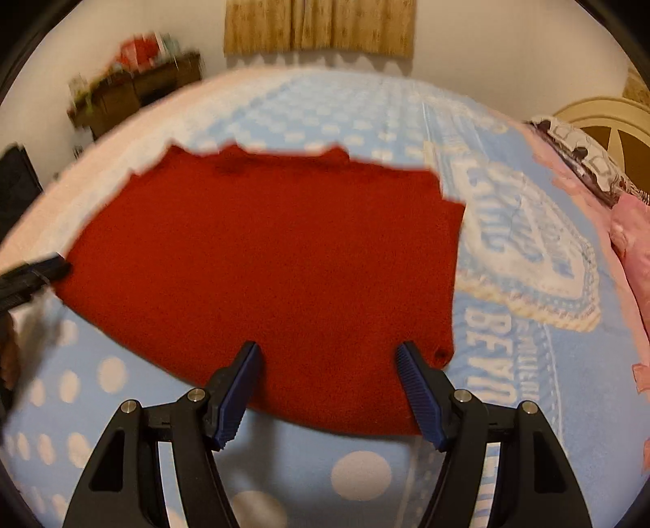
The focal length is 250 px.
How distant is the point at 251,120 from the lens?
37.8cm

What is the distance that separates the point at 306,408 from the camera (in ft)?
0.368

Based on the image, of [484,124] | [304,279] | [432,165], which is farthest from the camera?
[484,124]

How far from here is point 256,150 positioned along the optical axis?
0.297 m

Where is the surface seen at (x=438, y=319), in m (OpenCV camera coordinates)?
(0.066, 0.023, 0.135)

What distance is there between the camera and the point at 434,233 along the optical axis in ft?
0.594

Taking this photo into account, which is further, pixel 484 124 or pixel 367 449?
pixel 484 124

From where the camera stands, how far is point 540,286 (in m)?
0.184

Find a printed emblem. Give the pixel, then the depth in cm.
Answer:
(528, 243), 21.9 cm

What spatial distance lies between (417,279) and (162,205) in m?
0.244

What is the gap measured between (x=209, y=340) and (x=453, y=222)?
21.3 centimetres

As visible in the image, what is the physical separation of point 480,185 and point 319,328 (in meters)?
0.300

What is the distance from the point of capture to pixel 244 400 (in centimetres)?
8.7

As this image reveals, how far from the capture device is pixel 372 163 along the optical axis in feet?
0.840

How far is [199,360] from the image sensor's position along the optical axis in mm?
124

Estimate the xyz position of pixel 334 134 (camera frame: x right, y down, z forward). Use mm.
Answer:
(13, -219, 330)

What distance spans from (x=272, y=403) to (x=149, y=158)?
0.442m

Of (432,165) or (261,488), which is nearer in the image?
(261,488)
